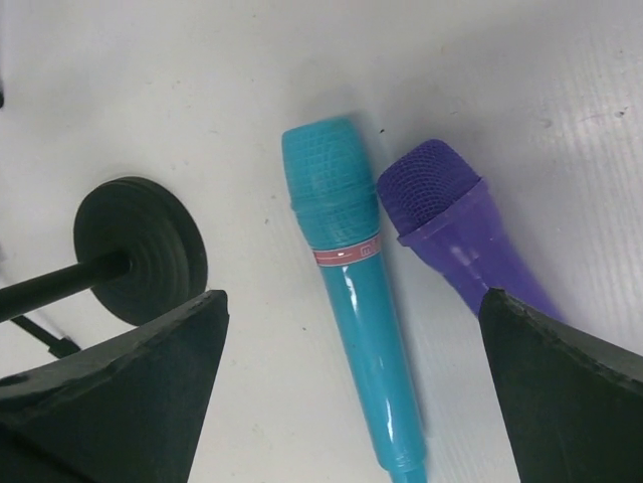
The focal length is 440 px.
camera-to-point x=463, y=313 distance - 0.24 m
true distance point x=116, y=362 to point x=385, y=461 - 0.21 m
camera depth of point x=504, y=28 - 0.20 m
greater camera distance (point x=208, y=58, point x=116, y=362) - point x=208, y=58
measured depth of point x=192, y=244 - 0.30 m
